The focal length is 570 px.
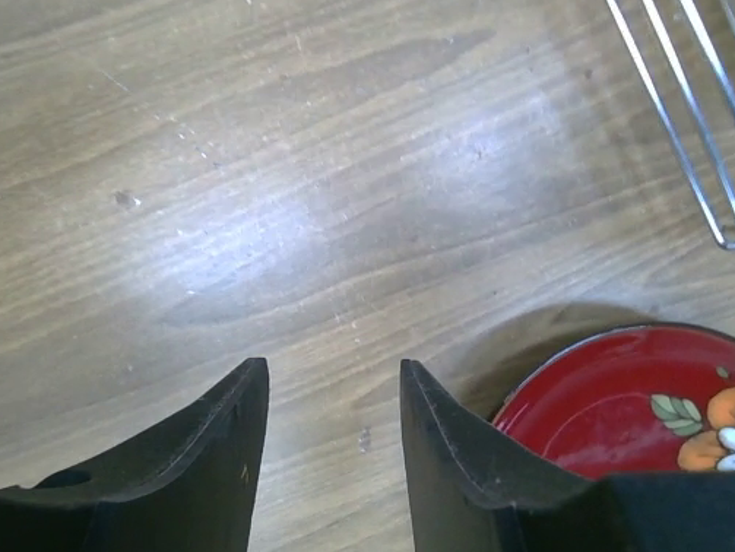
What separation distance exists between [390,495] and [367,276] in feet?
0.337

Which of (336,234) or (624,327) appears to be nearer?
(624,327)

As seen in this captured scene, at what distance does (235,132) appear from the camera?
0.255 metres

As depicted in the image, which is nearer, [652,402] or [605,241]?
[652,402]

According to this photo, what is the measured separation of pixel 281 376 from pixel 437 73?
0.152 m

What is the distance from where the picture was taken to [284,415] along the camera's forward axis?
260mm

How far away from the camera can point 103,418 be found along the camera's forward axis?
25.8 centimetres

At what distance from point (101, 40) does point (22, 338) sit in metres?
0.138

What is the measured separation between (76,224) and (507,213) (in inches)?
7.62

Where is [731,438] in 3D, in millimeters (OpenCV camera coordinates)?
(155, 70, 242)

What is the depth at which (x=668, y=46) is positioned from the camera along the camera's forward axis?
245 mm

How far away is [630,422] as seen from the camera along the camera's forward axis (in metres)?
0.240

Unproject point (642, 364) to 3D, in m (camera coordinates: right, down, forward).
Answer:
(0.113, 0.037, 0.235)

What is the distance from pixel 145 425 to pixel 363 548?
11.7 centimetres

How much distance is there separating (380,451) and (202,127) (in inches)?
6.58

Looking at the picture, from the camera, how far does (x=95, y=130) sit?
0.253m

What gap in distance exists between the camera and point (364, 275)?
25.8 centimetres

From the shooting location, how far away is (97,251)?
10.05 inches

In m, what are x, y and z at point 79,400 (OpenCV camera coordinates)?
(-0.133, 0.058, 0.257)

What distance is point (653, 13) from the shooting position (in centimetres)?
24.3

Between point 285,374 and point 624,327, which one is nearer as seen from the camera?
point 624,327
